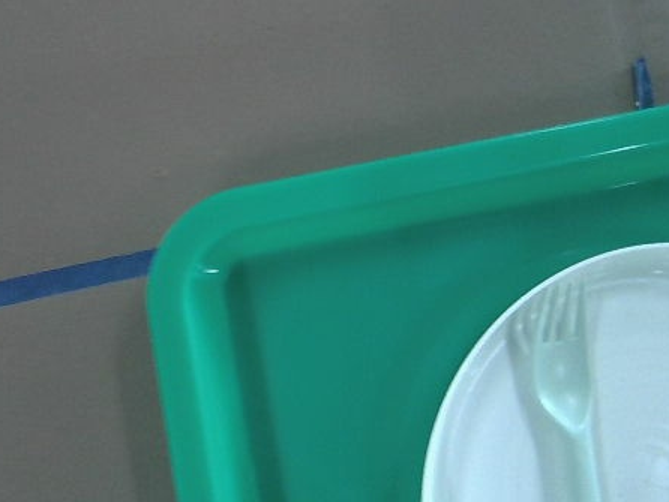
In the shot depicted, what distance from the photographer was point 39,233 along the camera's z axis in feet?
0.856

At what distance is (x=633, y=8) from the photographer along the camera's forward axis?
0.288 meters

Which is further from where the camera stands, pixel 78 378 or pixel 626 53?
pixel 626 53

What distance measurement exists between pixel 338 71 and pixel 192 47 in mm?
58

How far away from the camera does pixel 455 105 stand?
27.8 cm

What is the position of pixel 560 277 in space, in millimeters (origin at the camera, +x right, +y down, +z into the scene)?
(82, 10, 260)

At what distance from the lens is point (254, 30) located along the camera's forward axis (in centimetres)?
27.1

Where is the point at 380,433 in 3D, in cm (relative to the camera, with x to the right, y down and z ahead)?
(1.7, 7.0, 26.9)

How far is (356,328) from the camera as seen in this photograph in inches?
10.54

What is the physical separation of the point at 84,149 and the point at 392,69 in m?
0.124

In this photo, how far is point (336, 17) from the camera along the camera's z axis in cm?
27.4

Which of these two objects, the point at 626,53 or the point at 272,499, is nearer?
the point at 272,499

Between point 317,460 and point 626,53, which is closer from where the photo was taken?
point 317,460

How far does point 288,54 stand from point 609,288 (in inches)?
5.94

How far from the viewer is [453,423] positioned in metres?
0.261

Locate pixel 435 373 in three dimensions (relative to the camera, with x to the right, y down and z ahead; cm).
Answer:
(3.9, 4.7, 27.1)

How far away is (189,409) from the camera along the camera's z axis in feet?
0.793

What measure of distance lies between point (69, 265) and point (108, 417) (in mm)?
60

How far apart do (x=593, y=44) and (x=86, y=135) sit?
204mm

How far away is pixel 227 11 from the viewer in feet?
0.886

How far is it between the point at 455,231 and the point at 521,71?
0.070 m
